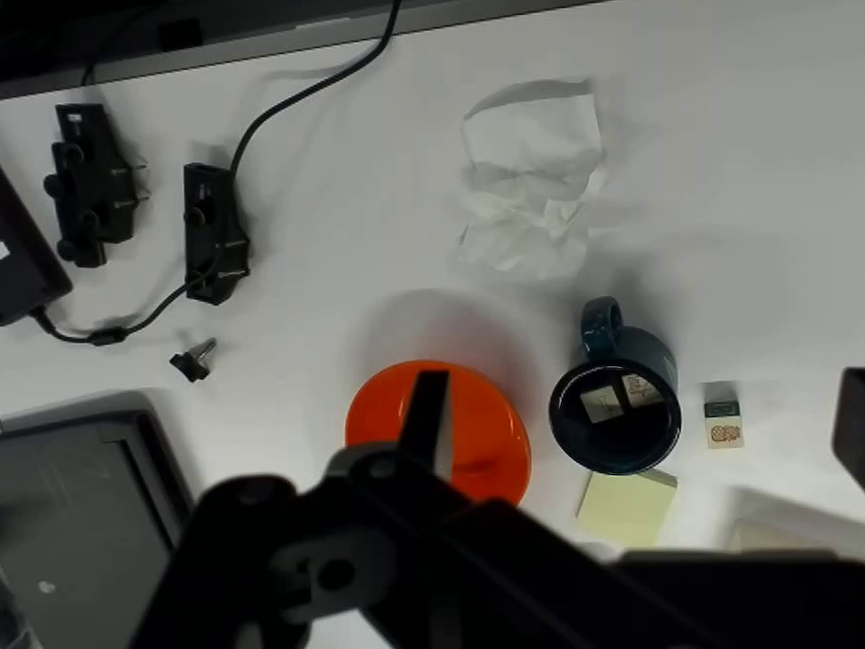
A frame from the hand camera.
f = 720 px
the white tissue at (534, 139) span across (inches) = 4
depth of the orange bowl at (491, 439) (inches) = 26
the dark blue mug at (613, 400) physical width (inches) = 4
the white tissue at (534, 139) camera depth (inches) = 22
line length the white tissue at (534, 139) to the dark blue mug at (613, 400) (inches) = 9
